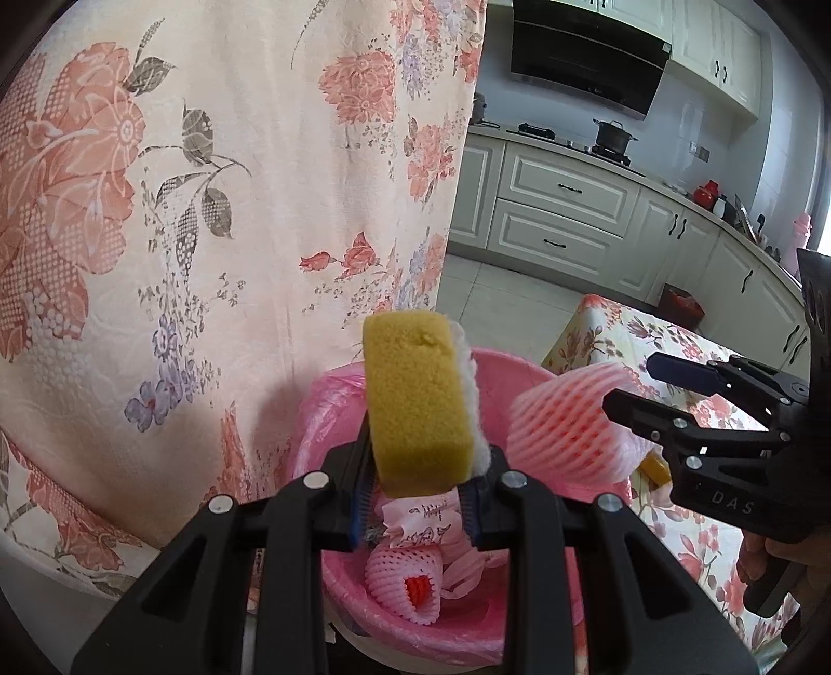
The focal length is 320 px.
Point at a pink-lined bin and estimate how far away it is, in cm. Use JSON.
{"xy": [524, 373], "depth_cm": 26.7}
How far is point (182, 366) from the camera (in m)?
0.115
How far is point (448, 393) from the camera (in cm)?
7.8
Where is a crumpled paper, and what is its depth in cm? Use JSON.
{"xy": [415, 520], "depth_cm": 23.4}
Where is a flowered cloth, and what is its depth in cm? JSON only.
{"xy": [208, 208], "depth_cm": 12.9}
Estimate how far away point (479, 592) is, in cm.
22.9
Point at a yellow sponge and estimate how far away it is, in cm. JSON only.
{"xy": [415, 405], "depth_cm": 7.7}
